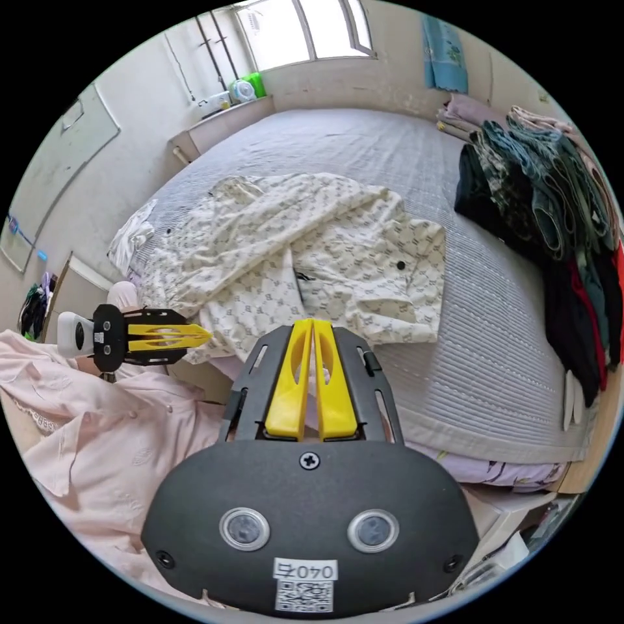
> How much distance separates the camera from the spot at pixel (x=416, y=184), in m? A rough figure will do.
0.37 m, roughly.
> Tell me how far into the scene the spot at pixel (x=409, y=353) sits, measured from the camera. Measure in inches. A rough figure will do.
I'd estimate 9 in.
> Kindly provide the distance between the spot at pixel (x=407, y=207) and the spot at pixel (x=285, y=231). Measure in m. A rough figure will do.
I'd say 0.29 m.
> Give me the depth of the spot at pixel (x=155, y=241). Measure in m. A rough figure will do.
Its depth is about 0.47 m.
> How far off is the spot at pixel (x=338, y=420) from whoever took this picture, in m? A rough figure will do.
About 0.06 m.
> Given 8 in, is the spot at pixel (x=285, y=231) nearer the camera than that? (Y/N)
N
